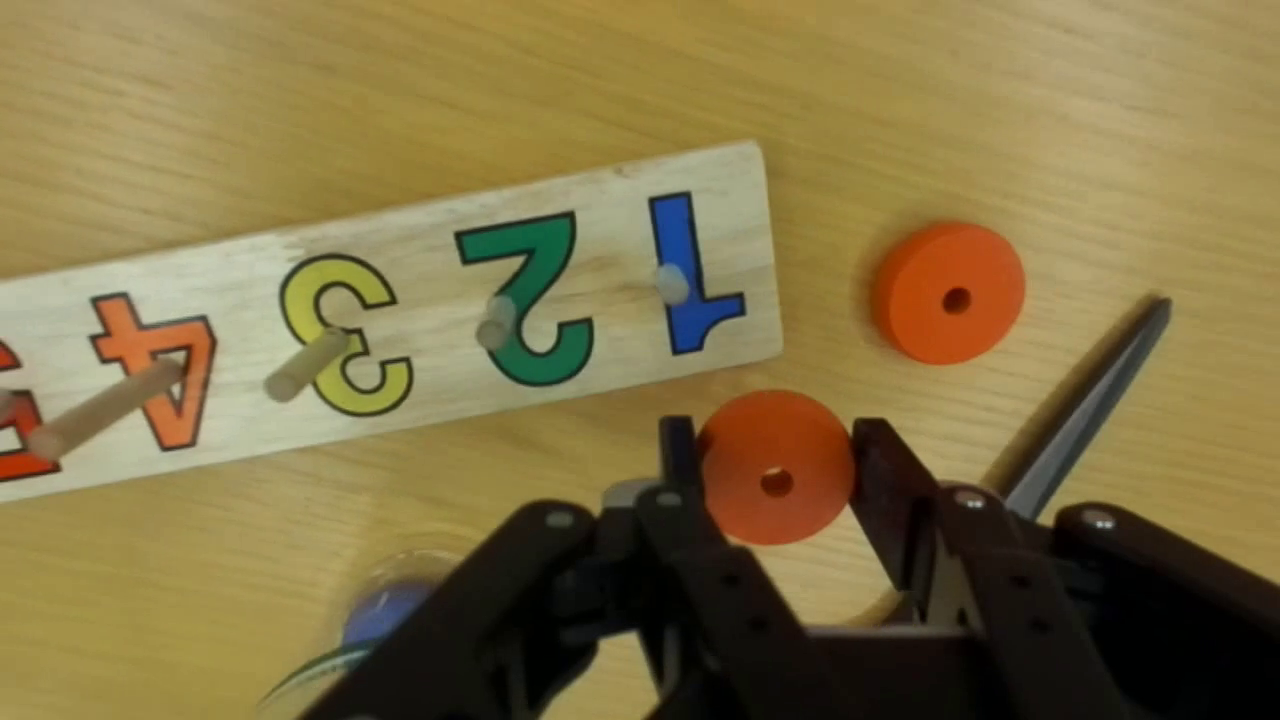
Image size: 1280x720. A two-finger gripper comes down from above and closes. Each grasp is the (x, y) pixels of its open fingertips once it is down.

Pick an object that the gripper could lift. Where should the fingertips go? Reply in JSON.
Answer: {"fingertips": [[1038, 381], [1130, 427]]}

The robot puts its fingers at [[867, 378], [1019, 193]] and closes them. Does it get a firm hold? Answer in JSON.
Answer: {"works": true}

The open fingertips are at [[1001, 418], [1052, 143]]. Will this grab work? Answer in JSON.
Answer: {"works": false, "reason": "slips"}

